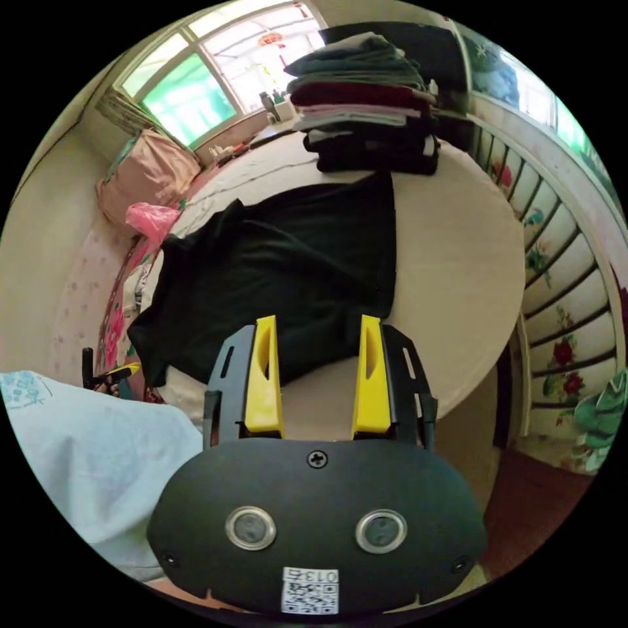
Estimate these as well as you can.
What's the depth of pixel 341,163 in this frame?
35.6 centimetres from the camera.
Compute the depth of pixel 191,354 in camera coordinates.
31.9 centimetres.
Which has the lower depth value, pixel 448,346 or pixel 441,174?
I'd say pixel 448,346.
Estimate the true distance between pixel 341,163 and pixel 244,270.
About 35.6 centimetres, straight-line.
